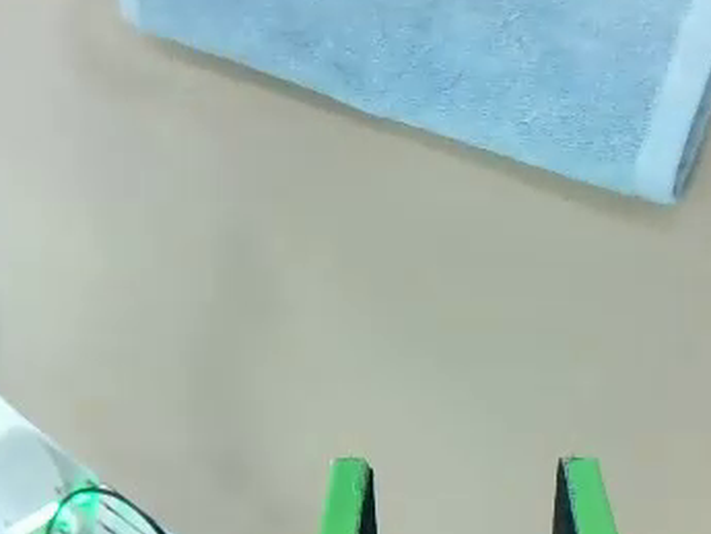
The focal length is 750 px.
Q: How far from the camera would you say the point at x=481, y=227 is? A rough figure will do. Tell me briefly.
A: The point at x=481, y=227 sits about 0.37 m away.
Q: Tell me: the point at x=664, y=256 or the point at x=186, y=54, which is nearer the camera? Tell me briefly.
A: The point at x=664, y=256 is nearer the lens.
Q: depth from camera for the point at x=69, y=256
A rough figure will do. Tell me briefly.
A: Close to 0.54 m.
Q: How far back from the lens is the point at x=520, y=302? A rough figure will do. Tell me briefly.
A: Around 0.37 m.
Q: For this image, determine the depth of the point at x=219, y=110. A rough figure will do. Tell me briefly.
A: Approximately 0.45 m.
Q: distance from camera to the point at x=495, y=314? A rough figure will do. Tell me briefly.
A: It's roughly 0.37 m from the lens.
